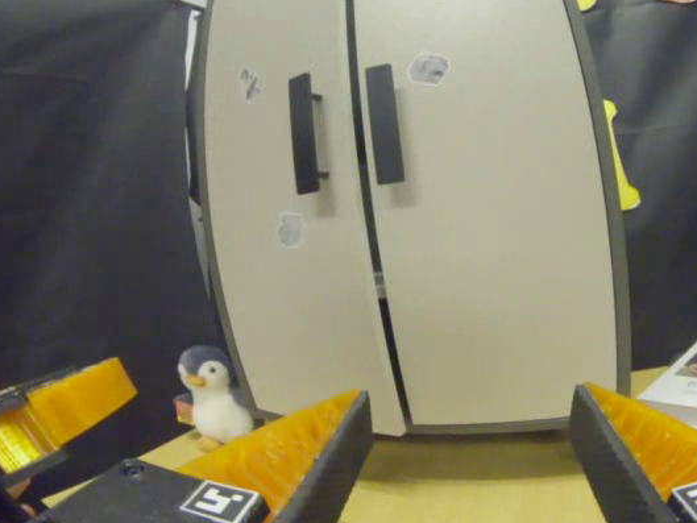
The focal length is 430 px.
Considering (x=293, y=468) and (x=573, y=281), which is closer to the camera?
(x=293, y=468)

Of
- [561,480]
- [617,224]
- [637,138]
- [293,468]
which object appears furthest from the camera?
[637,138]

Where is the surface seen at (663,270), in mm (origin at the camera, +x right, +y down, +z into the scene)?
(699, 38, 755)

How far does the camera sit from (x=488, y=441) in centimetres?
55.9

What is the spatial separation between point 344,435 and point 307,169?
12.99 inches

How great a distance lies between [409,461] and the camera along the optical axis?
568mm

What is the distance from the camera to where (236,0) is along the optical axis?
0.45 m

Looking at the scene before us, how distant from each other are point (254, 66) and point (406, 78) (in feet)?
0.62

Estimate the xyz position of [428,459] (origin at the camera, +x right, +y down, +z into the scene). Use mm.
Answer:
(100, 336, 560)

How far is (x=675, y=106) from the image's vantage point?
680 mm

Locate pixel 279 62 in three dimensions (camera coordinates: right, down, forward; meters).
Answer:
(-0.090, -0.246, 0.422)

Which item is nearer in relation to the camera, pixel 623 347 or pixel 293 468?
pixel 293 468

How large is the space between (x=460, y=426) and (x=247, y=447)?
1.182 ft

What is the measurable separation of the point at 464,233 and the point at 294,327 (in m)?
0.22

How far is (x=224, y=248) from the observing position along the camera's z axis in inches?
19.66

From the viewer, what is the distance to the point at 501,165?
351 millimetres

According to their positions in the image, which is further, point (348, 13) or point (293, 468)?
point (348, 13)

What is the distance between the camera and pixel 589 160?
0.32 meters

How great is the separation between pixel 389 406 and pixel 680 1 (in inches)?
45.44

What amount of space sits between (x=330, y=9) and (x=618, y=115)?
0.71 m

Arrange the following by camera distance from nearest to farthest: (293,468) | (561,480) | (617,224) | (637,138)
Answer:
(293,468) → (617,224) → (561,480) → (637,138)

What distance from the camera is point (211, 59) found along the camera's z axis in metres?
0.48

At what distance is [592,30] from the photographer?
716 millimetres
